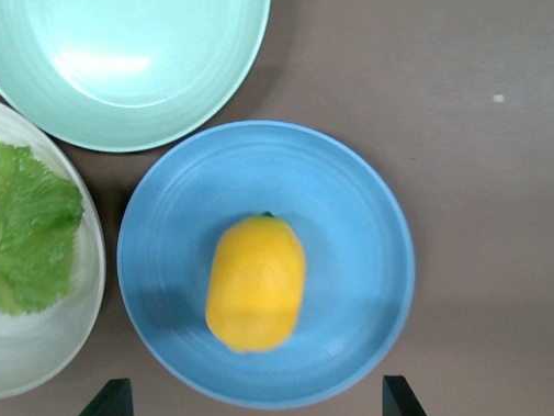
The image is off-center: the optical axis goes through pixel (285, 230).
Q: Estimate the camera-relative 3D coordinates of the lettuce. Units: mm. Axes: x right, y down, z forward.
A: (-194, -11, 292)
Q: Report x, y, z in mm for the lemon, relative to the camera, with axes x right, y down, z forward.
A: (-16, 27, 247)
